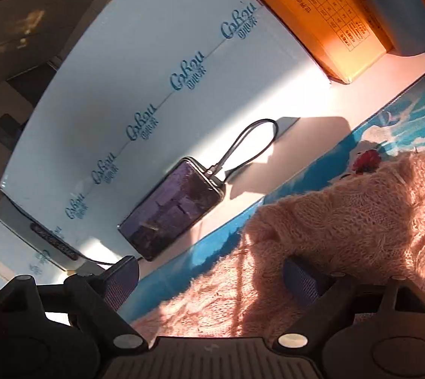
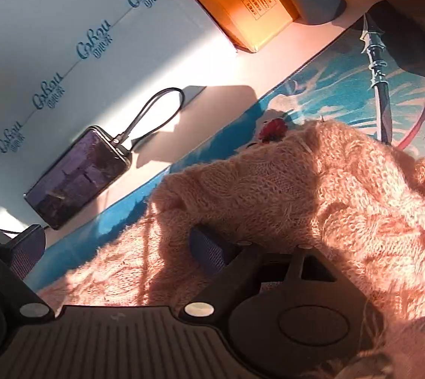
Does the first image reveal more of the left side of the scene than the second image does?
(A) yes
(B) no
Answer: (A) yes
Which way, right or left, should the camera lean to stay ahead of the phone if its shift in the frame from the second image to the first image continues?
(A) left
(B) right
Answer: (B) right
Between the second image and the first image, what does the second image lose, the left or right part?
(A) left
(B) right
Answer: (A) left
